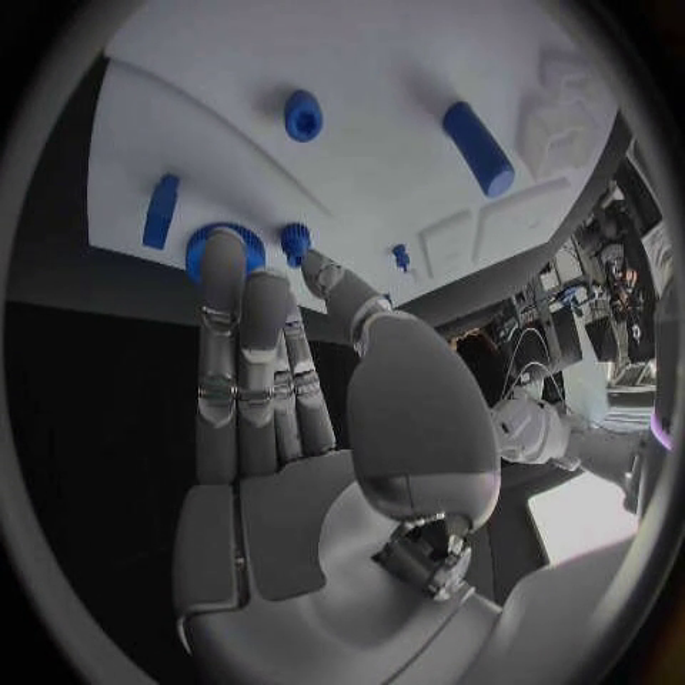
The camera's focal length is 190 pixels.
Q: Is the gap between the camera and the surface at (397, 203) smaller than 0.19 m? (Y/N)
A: Y
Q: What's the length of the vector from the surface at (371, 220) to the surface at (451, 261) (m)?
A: It's about 0.137 m.
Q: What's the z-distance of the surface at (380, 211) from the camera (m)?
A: It's roughly 0.128 m from the lens.
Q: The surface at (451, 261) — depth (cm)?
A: The depth is 20.8 cm.
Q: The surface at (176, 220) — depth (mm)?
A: The camera is 86 mm from the surface at (176, 220).
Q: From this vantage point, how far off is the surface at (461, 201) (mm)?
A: It's 120 mm away.
